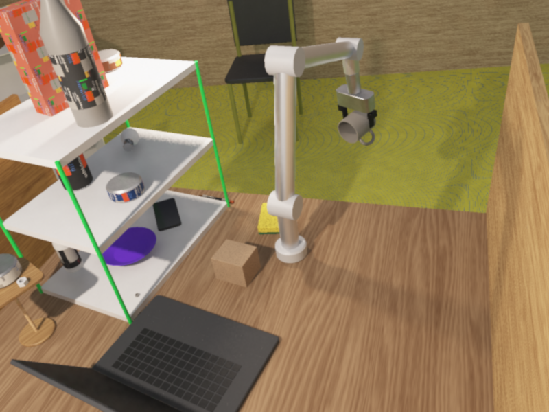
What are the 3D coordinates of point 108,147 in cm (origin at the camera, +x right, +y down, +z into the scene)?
(-46.6, -16.5, 138.6)

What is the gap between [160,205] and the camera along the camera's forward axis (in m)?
1.494

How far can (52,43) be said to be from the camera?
892 mm

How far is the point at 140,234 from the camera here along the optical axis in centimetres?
138.6

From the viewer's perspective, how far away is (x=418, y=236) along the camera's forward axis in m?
1.281

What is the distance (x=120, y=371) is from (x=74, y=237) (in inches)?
12.00

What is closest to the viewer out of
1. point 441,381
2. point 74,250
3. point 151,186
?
point 441,381

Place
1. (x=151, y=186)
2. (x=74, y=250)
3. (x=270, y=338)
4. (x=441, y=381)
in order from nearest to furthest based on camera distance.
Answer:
(x=441, y=381) → (x=270, y=338) → (x=151, y=186) → (x=74, y=250)

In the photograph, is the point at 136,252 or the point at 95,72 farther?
the point at 136,252

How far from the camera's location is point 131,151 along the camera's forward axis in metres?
1.350

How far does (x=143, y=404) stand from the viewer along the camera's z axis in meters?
0.887

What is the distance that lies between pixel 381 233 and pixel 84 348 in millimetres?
781

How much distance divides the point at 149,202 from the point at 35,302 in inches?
16.70

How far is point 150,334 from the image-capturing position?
1.116 m

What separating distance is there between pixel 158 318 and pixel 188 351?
0.434 feet

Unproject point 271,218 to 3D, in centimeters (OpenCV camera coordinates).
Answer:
(-0.9, 3.5, 137.5)

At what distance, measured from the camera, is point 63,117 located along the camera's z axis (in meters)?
1.051

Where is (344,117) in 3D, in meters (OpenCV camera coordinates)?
(0.231, -0.292, 1.618)

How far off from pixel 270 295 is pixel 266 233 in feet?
0.745

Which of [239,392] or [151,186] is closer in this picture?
[239,392]

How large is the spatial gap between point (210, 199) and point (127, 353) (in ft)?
1.827

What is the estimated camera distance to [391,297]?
1130 millimetres

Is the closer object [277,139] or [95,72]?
[95,72]
